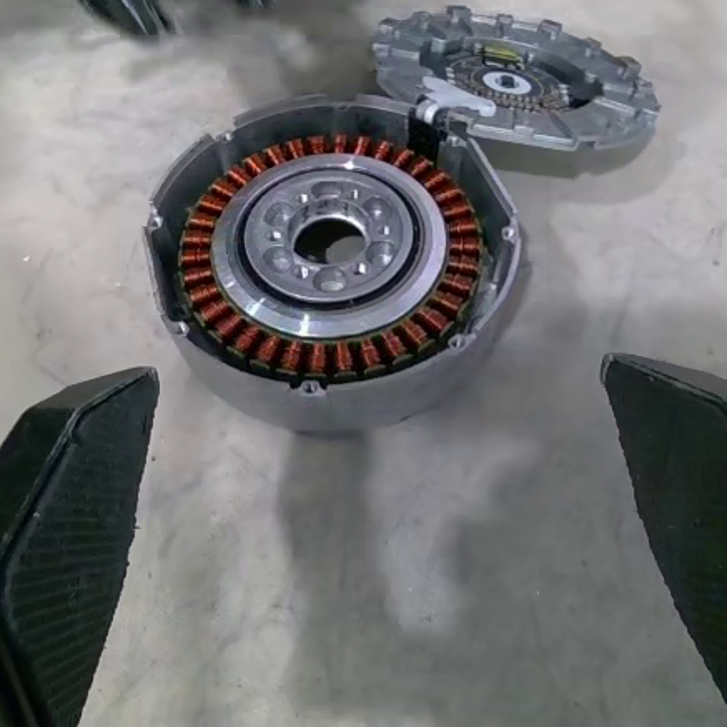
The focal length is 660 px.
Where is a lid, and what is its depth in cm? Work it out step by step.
Position in the image: (526, 82)
Edge pixels: (376, 57), (655, 101)
Size in pixels = sqrt((655 - 376)^2 + (101 - 57)^2) = 282 px
True size: about 9.2 cm
Distance from the camera = focal length * true size / size in pixels = 660 * 9.2 / 282 = 21.5 cm
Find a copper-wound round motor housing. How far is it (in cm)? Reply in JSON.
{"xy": [335, 243], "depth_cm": 17.9}
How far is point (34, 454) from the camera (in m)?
0.07
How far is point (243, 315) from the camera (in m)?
0.16
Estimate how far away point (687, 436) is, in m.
0.08
